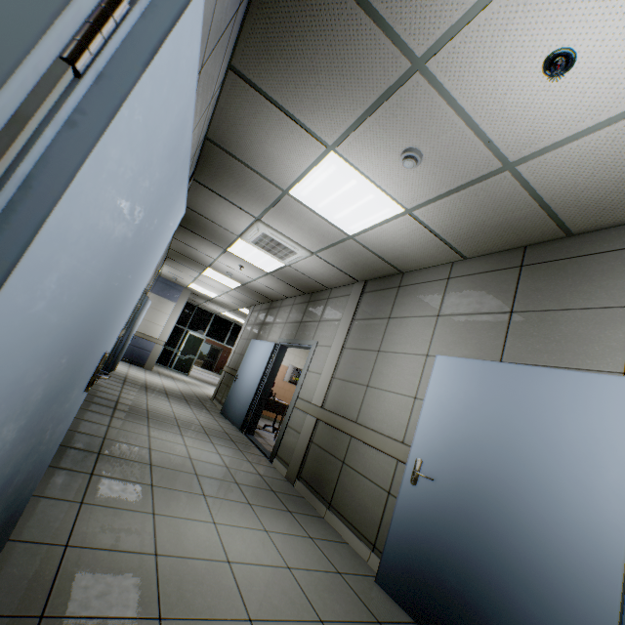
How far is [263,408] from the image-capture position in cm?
686

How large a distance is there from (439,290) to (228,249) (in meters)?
4.18

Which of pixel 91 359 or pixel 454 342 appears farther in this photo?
pixel 454 342

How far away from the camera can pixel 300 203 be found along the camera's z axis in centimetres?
376

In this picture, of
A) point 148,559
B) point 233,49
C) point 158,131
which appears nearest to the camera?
point 158,131

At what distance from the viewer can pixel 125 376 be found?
8.11 meters

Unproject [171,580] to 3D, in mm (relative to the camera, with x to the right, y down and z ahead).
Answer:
(-818, 1555, 1812)

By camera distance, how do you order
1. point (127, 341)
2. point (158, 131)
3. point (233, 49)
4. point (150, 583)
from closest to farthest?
point (158, 131)
point (150, 583)
point (233, 49)
point (127, 341)

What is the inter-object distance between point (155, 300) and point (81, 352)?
37.6 feet

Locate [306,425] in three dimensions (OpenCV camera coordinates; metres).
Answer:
(-0.10, 1.73, 4.80)

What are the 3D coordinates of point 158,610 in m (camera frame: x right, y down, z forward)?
(-0.78, 1.51, 1.58)

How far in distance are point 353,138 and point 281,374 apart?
29.8 feet

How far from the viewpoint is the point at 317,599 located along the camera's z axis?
2.15 metres

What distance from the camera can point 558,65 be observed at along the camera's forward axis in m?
1.63

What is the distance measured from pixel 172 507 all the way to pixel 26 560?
113 cm

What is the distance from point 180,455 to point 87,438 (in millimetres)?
1037

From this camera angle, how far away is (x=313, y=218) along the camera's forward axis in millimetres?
3949

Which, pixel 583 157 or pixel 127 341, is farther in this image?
pixel 127 341

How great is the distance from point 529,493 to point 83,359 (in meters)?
2.71

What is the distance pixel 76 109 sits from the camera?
0.60m

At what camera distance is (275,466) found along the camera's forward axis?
16.5ft

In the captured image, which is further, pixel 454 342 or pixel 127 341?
pixel 127 341

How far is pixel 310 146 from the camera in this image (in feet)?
9.30
